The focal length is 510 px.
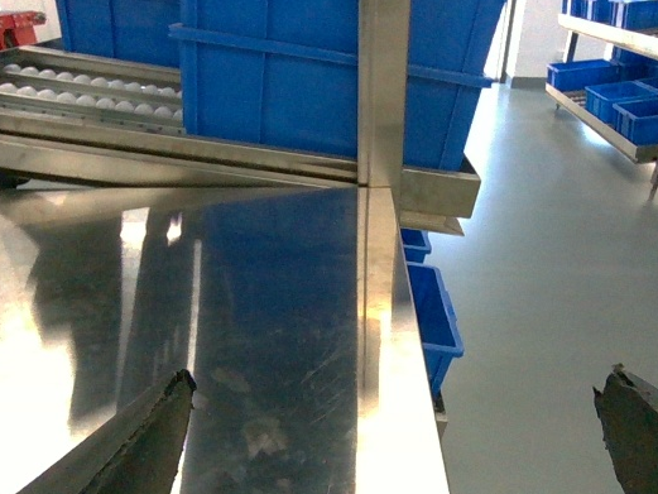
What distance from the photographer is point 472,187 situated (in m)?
0.802

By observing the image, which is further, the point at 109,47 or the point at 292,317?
the point at 109,47

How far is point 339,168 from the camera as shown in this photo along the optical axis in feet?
2.594

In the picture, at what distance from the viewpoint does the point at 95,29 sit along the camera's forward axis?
47.59 inches

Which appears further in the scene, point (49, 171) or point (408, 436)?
point (49, 171)

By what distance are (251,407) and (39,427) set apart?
14.7 centimetres

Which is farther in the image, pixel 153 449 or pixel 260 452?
pixel 260 452

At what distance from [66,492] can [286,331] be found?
0.385 meters

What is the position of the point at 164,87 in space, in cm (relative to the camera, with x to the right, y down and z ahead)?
(-37.1, -36.0, 117.3)

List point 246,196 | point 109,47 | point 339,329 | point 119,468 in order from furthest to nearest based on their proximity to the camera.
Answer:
point 109,47 > point 246,196 > point 339,329 > point 119,468

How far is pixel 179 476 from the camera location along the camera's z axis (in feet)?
1.042

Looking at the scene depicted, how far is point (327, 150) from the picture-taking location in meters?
0.828

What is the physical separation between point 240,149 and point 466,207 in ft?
1.215

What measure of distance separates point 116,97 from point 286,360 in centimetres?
87.3

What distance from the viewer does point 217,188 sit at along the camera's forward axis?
75.8 cm

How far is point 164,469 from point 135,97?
1.108 meters

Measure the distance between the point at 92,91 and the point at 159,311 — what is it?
0.785 metres

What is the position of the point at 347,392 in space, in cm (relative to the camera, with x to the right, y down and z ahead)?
(1.5, 11.2, 38.4)

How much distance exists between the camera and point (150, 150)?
79.6 centimetres

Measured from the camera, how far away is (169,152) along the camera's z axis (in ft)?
2.606

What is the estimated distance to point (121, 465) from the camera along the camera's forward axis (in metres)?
0.078

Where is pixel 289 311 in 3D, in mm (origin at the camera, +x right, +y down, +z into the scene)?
(-37, 62, 481)

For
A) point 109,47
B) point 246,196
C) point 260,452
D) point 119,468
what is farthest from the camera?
point 109,47
